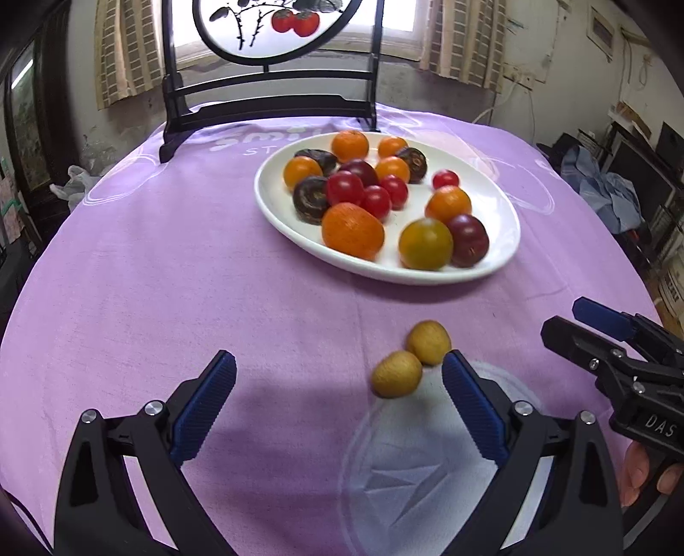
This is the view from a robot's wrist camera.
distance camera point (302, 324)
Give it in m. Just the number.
0.164
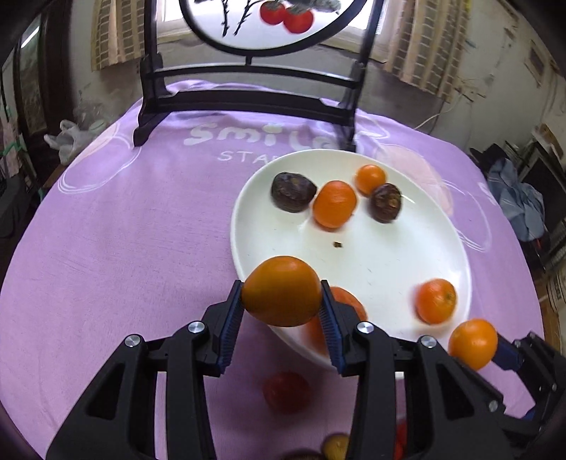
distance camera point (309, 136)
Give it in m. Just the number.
0.320
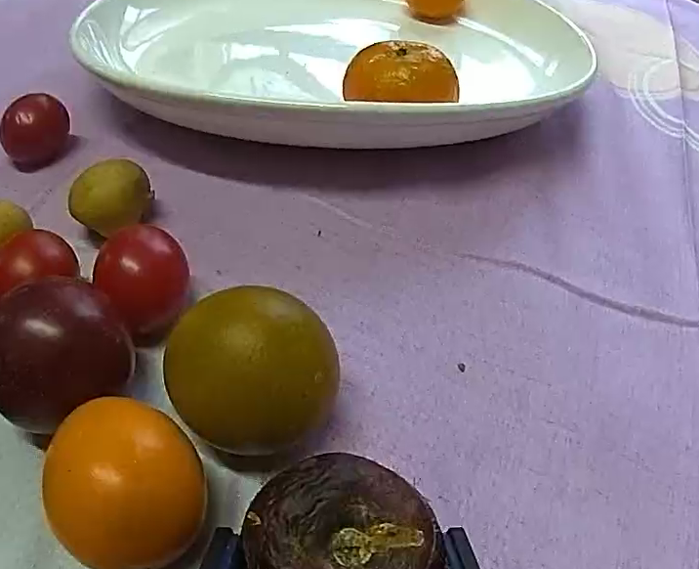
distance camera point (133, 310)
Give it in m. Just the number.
0.149
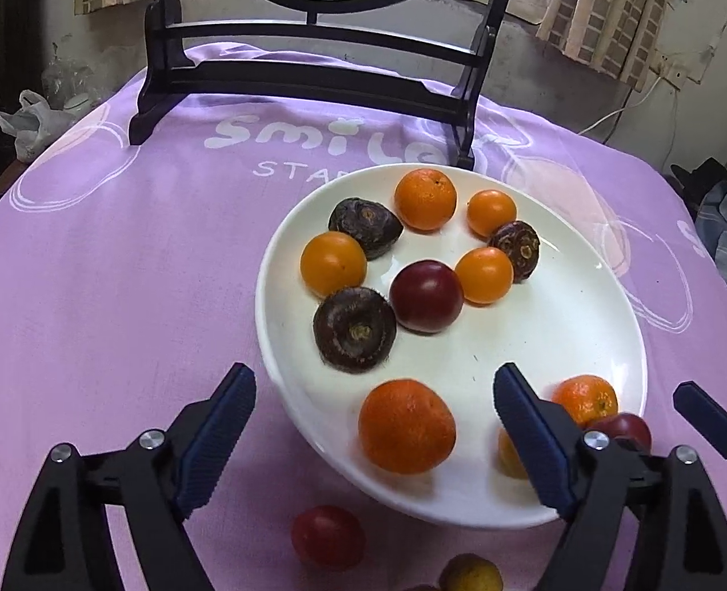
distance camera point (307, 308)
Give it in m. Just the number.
0.195
